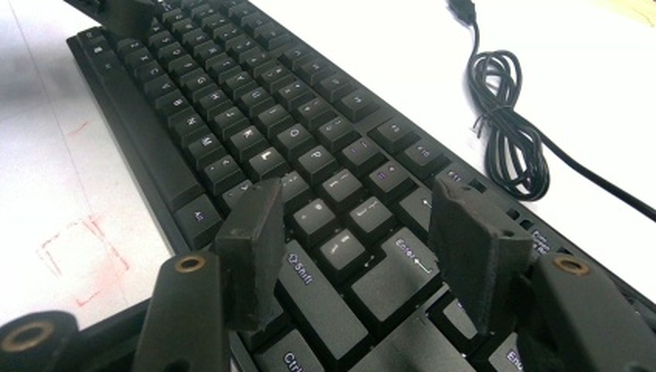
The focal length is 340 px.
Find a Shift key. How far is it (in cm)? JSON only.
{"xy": [331, 327], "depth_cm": 11.5}
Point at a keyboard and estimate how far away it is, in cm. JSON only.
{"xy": [232, 107], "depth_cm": 18.1}
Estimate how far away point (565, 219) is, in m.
0.160
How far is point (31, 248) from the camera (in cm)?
15.8
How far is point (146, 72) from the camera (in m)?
0.206
